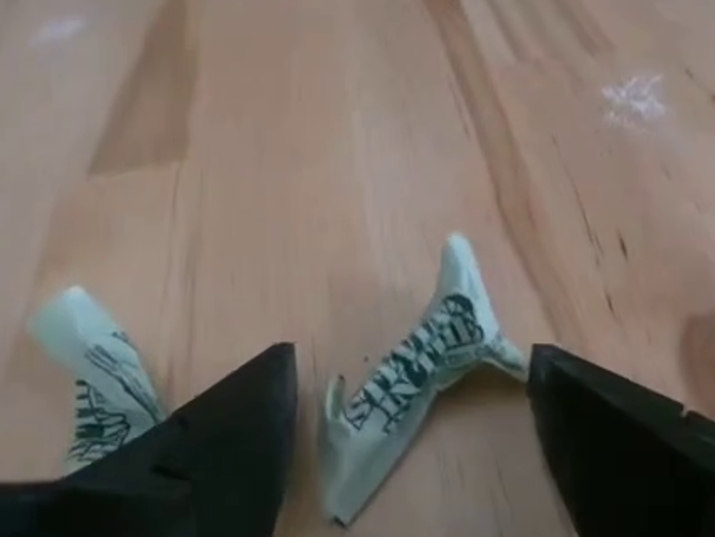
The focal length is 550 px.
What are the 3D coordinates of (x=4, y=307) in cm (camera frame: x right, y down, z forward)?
(-8.9, 1.0, 13.8)

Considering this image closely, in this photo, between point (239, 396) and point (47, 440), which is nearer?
point (239, 396)

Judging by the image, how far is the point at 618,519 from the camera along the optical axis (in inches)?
2.93

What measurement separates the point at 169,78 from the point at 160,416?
0.123 metres

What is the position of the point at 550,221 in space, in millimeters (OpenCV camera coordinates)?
(47, -11, 130)

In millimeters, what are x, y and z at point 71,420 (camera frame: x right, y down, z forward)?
(-62, 33, 117)

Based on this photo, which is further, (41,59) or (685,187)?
(41,59)

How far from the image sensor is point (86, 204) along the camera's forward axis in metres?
0.156

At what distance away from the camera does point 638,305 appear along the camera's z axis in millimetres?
114

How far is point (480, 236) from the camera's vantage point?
0.428ft

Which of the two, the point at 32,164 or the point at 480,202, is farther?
the point at 32,164

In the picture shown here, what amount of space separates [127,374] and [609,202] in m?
0.117

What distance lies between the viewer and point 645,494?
0.224ft

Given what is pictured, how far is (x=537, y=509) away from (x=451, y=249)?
0.051 meters

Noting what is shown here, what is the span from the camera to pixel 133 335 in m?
0.128

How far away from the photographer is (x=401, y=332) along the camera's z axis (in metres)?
0.118

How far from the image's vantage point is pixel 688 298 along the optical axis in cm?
11.3

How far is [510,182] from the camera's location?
0.454 feet

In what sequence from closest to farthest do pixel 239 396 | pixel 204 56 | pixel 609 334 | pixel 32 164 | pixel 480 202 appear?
pixel 239 396, pixel 609 334, pixel 480 202, pixel 32 164, pixel 204 56

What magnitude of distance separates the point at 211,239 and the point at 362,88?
6.8cm

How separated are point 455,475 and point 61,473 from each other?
0.079 metres

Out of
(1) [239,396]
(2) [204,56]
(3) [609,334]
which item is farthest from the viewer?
(2) [204,56]

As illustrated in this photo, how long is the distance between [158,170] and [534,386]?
0.119m
